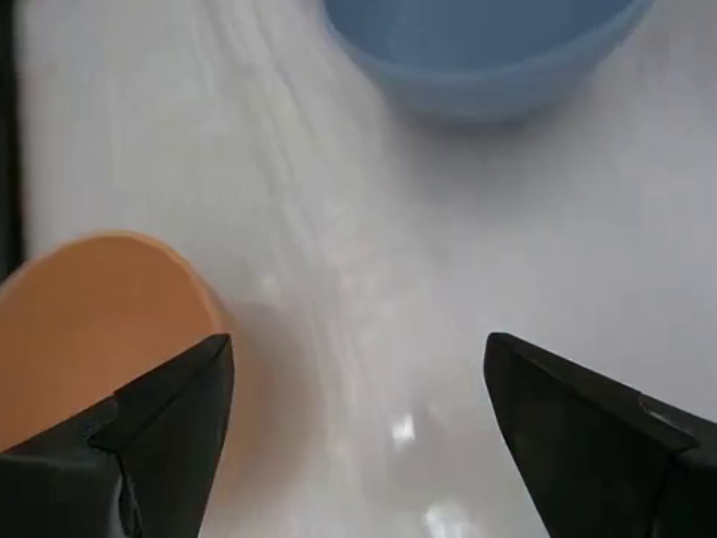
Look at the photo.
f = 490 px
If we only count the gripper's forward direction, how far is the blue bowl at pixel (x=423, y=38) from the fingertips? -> 20.1 cm from the fingertips.
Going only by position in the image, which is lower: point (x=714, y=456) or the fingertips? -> In the image, point (x=714, y=456) appears lower than the fingertips.
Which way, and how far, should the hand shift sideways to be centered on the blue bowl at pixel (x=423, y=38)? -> I'd say 5.0 cm to the right.
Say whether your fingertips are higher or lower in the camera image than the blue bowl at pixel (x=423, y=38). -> In the camera image, the fingertips appear lower than the blue bowl at pixel (x=423, y=38).
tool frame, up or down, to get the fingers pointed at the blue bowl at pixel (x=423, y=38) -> It's up in the gripper's frame.
